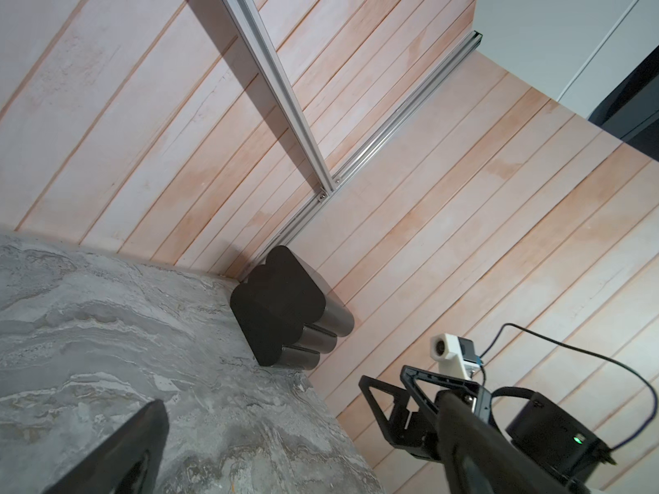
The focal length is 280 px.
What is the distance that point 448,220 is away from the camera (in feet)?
2.529

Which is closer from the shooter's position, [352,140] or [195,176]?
[195,176]

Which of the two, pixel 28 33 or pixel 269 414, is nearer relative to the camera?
pixel 28 33

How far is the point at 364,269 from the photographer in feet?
2.596

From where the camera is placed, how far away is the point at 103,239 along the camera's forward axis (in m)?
0.412

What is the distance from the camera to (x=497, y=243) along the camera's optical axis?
2.426ft

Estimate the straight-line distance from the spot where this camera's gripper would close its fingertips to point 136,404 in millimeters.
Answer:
280

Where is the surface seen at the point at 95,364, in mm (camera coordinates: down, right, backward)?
(114, -243, -260)

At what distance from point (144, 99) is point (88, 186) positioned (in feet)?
0.450

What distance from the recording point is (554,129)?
76.4 cm

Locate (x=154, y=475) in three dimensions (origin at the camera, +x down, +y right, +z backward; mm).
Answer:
(66, -54, -79)

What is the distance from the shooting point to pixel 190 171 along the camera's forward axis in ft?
1.515

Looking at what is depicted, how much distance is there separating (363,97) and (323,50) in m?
0.197

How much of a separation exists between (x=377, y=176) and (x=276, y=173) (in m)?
0.321

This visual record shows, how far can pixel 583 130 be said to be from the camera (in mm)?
752

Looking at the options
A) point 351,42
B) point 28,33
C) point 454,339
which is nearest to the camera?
point 28,33

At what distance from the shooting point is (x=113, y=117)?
0.327 metres

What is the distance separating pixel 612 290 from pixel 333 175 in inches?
27.29

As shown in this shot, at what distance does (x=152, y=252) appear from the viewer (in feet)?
1.651

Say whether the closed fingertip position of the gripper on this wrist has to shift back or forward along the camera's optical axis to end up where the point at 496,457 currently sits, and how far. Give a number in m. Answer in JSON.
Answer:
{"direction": "back", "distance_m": 0.022}

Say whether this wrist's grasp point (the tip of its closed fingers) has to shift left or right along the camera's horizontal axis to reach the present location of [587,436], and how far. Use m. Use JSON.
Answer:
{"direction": "right", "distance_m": 0.266}

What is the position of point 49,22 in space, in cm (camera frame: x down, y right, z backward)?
(-20.1, -26.6, -24.0)

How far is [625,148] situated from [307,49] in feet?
2.539

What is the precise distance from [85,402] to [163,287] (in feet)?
0.763

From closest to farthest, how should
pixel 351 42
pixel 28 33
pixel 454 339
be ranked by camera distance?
pixel 28 33 → pixel 454 339 → pixel 351 42

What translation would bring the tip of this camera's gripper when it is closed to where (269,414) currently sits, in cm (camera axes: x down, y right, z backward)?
(20.5, -9.0, -34.8)

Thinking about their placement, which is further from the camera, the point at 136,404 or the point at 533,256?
the point at 533,256
